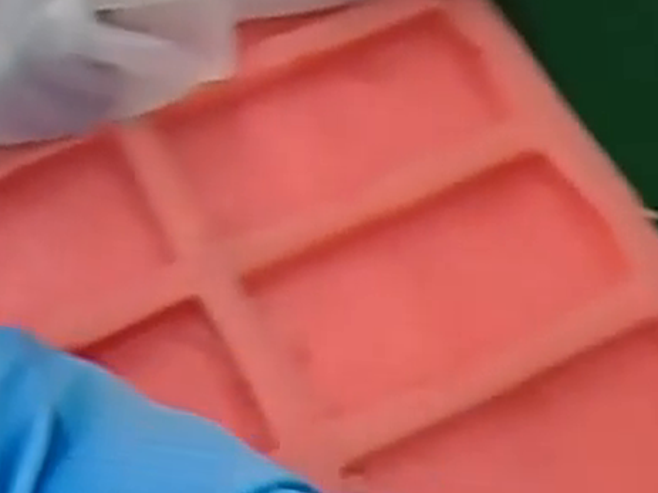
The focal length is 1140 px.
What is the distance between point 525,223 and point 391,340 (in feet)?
0.241

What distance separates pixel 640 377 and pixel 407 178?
0.116m

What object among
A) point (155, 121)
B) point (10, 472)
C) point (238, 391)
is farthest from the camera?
point (155, 121)

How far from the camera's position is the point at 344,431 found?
1.358ft

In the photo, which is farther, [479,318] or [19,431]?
[479,318]

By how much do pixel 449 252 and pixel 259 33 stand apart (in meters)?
0.119

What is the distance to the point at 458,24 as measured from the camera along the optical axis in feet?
1.600

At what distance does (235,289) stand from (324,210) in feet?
0.165

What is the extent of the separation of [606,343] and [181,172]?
175mm

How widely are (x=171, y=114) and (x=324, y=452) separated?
0.150m

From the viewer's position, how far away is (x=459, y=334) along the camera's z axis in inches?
17.21

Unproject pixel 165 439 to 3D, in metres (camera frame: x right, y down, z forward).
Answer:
(-0.045, 0.053, 0.314)

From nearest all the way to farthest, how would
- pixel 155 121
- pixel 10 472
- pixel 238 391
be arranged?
pixel 10 472 → pixel 238 391 → pixel 155 121

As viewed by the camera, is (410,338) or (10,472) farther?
(410,338)

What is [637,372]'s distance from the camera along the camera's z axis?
43.4 centimetres

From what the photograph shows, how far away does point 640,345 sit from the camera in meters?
0.437

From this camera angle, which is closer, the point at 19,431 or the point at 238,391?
the point at 19,431

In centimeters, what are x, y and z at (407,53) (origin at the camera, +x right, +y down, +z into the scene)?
(3.3, -8.2, 48.2)

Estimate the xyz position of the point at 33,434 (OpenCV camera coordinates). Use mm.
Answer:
(-73, 47, 280)

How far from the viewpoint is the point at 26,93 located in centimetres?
41.8

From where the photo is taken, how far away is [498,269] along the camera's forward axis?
17.65 inches

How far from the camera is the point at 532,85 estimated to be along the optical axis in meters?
0.483

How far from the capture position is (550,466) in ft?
1.383
